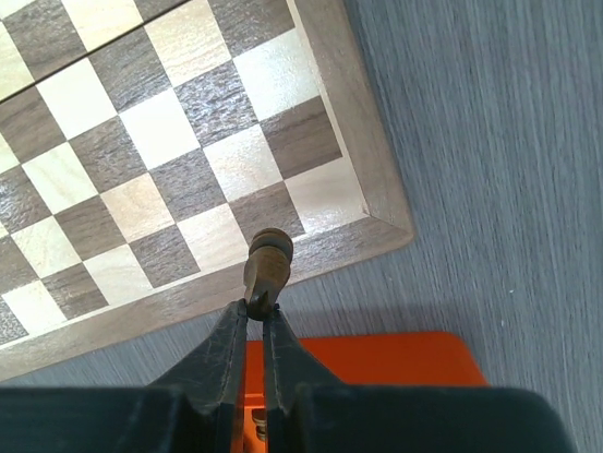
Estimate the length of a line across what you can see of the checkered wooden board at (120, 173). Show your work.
Physical size: about 12.1 cm
Opposite edges: (78, 61), (163, 289)
Apparent size = sqrt((163 - 78)^2 + (289 - 61)^2) = 243 px
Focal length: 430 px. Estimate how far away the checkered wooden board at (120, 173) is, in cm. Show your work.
Distance = focal length * physical size / apparent size = 430 * 12.1 / 243 = 21.4 cm
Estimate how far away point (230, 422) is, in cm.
7.3
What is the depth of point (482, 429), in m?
0.03
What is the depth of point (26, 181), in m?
0.22
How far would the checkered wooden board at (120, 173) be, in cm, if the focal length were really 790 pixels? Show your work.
Distance = focal length * physical size / apparent size = 790 * 12.1 / 243 = 39.3 cm
